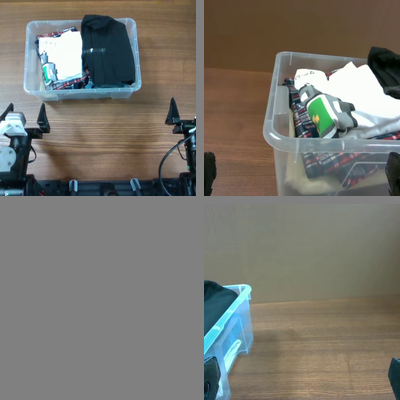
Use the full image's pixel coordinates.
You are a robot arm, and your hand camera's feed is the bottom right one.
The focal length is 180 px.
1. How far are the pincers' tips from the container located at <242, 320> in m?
That's about 0.315 m.
